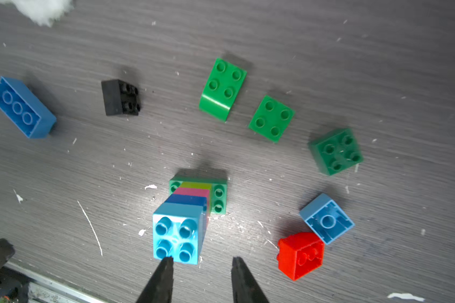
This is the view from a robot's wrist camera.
Prompt: distance camera the wider green base brick at <220, 196>
Response: roughly 18.9 cm

Prompt: distance camera the lego tower at <178, 234>
Response: roughly 11.9 cm

Prompt: Looking at the image, is the wider green base brick at <220, 196> situated on the gripper's left or right?
Response: right

Prompt: is it lined up with the lego tower at <178, 234> within 3 cm or not
(Y/N)
Response: Y

